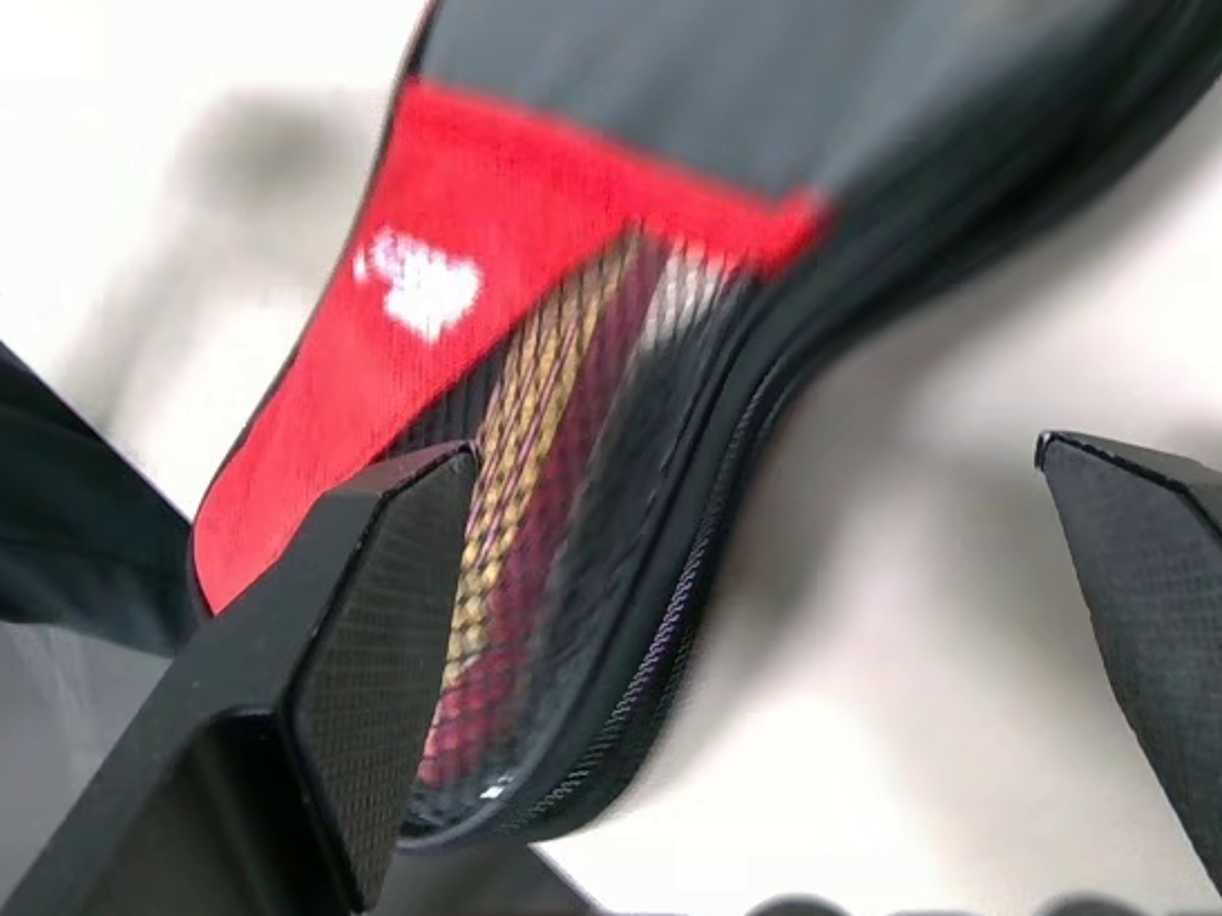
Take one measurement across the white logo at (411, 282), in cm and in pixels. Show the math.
Physical span ≈ 1.5 cm
Endpoints: (389, 316), (433, 251)
Span in the image = √((433 − 389)² + (316 − 251)²) = 78 px
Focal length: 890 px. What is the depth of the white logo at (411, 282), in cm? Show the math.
Distance = focal length × physical span / span in the image = 890 × 1.5 / 78 = 17.1 cm
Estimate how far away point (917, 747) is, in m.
0.130
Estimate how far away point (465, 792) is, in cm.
13.2
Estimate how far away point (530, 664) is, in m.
0.135
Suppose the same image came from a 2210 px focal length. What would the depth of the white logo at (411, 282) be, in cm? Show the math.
Distance = focal length × physical span / span in the image = 2210 × 1.5 / 78 = 42.5 cm
